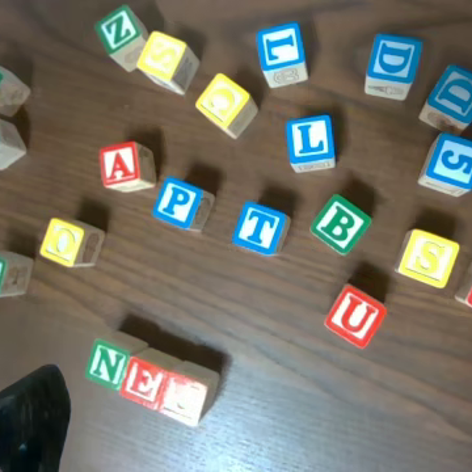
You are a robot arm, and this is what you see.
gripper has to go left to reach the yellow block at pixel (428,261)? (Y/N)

N

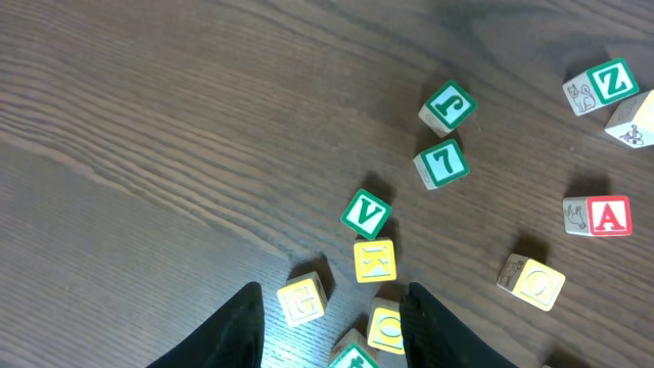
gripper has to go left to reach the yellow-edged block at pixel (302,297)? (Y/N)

Y

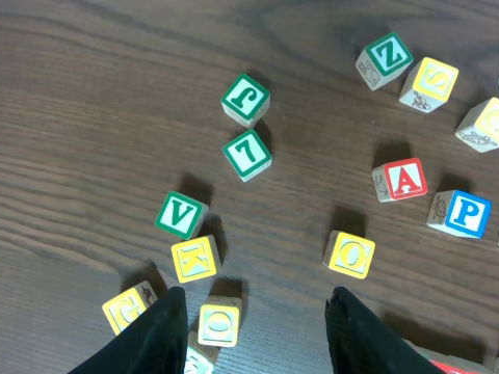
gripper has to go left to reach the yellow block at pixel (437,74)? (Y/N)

N

